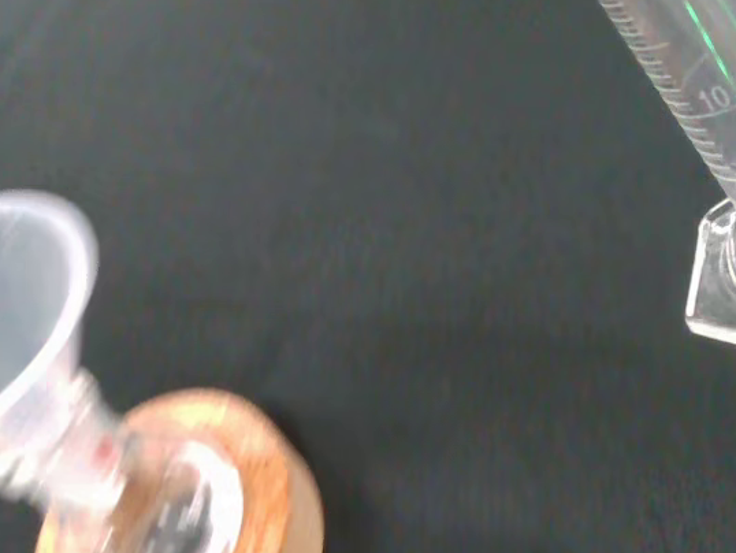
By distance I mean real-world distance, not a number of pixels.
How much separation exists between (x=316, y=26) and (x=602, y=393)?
24.1 centimetres

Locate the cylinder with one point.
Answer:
(703, 82)

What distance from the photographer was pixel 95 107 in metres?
0.424

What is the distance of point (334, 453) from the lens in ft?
0.895

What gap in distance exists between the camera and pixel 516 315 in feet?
0.930

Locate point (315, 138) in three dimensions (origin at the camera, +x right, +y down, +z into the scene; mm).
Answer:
(-23, -60, 364)

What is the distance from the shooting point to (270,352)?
0.999ft

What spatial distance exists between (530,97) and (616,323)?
0.114 m

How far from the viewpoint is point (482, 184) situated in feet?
1.057

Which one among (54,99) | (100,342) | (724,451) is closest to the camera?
(724,451)

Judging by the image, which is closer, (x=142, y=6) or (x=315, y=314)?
(x=315, y=314)

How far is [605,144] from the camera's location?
31.6cm

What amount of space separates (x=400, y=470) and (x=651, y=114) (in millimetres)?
166

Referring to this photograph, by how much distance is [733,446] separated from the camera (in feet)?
0.779

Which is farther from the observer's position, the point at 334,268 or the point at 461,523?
the point at 334,268

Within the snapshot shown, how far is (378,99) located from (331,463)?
0.170 meters

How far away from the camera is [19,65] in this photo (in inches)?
18.36

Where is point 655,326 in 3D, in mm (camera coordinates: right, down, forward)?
(92, 16, 266)
